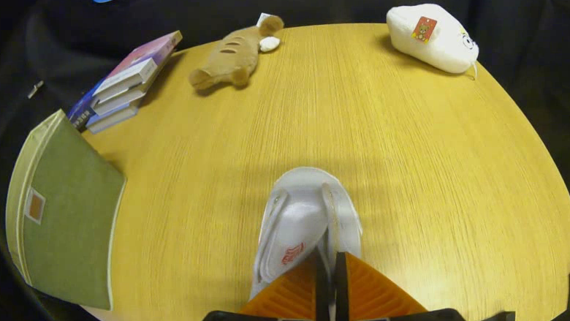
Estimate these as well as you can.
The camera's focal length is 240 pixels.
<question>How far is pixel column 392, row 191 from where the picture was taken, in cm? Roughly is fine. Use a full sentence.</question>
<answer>Seen from the camera, pixel column 392, row 191 lies at a depth of 22 cm.</answer>
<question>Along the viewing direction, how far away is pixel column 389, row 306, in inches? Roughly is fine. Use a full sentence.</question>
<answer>The z-distance from the camera to pixel column 389, row 306 is 3 in.</answer>
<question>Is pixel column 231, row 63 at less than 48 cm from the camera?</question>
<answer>yes</answer>
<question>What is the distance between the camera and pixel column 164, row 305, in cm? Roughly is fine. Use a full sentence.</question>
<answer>Pixel column 164, row 305 is at a depth of 20 cm.</answer>
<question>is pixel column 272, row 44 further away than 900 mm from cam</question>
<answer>no</answer>
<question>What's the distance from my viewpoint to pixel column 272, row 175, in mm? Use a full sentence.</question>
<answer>Looking through the camera, pixel column 272, row 175 is about 267 mm away.</answer>
